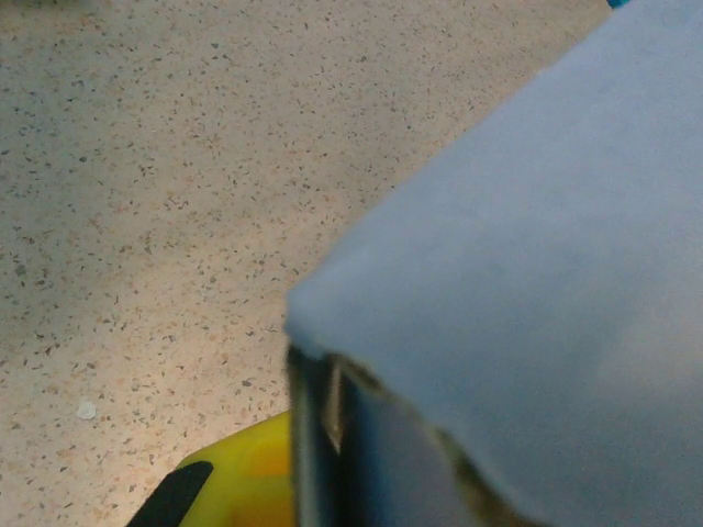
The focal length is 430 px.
Does point (275, 216) fall at a range of less than 20 cm from the camera?
=> No
How far from the camera would you say point (314, 105) is?
=> Close to 28.9 cm.
Please tell me the depth of point (352, 462) as seen from the camera.
=> Close to 6.8 cm.
distance from camera to point (486, 34)?
=> 39.3 cm from the camera.
Check whether the distance from the camera to point (34, 337) exceeds 40 cm.
=> No
